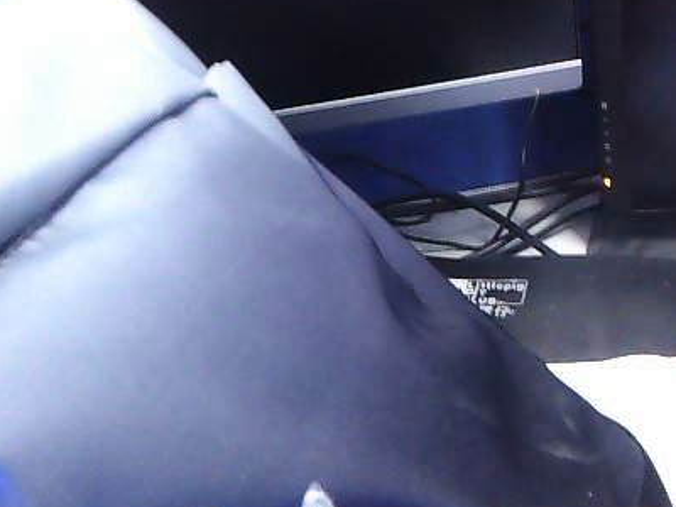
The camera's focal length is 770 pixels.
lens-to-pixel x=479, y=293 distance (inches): 19.9
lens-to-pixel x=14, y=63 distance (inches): 8.2
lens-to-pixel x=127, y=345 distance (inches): 6.7
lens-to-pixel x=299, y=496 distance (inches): 6.6
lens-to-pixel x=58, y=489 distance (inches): 6.0
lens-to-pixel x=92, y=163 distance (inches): 8.1
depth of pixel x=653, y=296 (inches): 18.2
